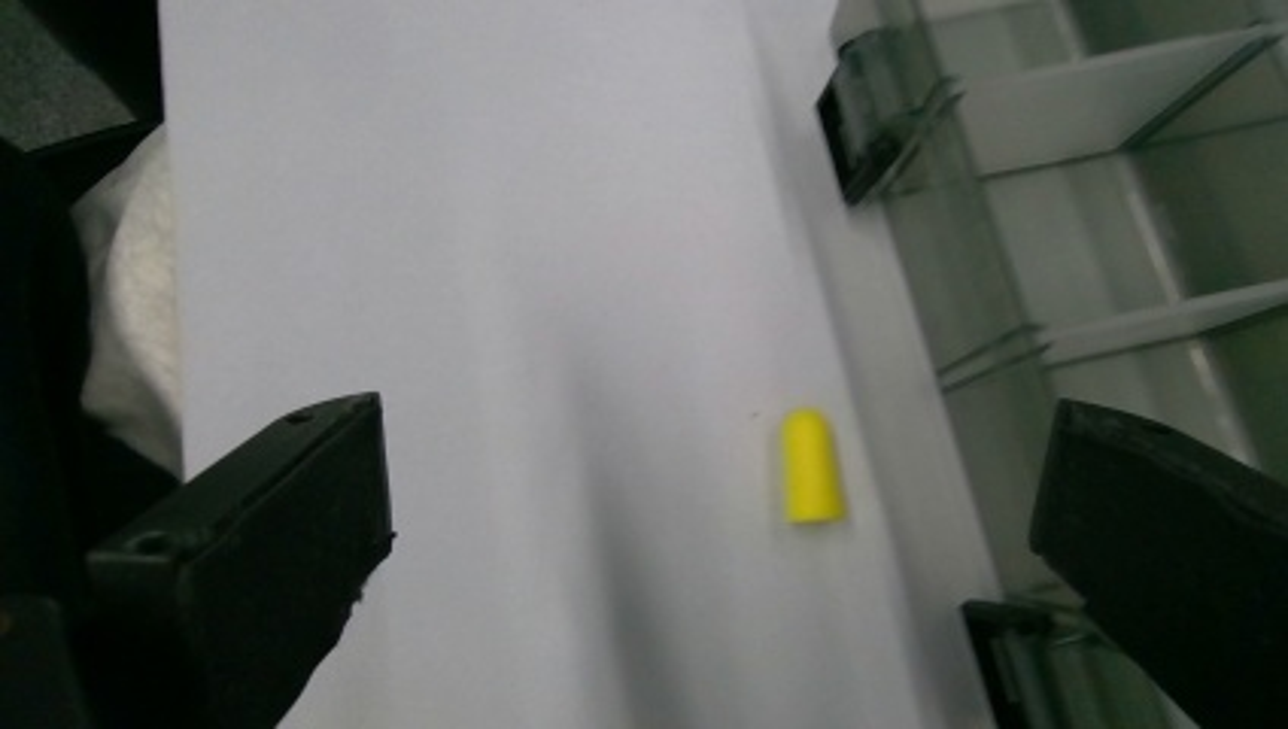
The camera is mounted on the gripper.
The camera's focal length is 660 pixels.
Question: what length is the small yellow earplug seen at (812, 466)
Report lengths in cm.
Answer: ~2.4 cm

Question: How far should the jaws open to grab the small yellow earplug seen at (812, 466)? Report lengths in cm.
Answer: ~1.1 cm

